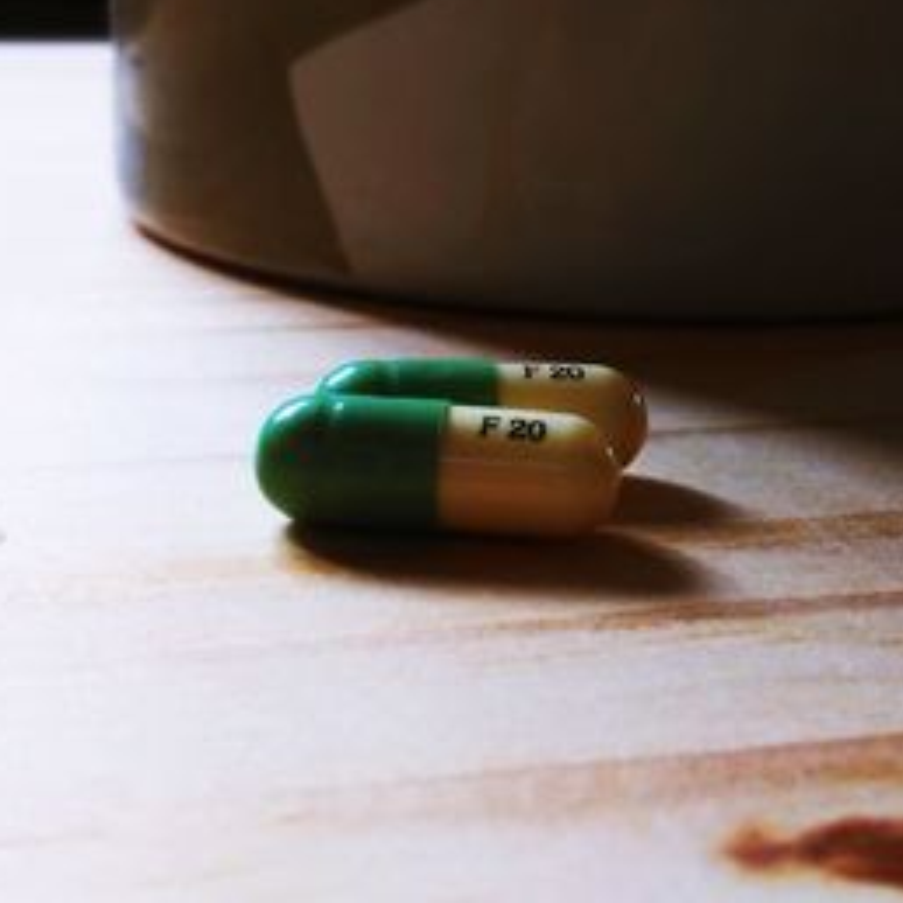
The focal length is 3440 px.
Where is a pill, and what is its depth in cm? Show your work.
Location: (435, 467)
Edge pixels: (260, 453), (617, 481)
Apparent size = √((617 − 260)² + (481 − 453)²) = 358 px
True size ≈ 1.6 cm
Depth = focal length × true size / apparent size = 3440 × 1.6 / 358 = 15.4 cm
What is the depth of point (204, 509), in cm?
15.3
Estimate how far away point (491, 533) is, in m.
0.151
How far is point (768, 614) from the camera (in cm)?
14.3
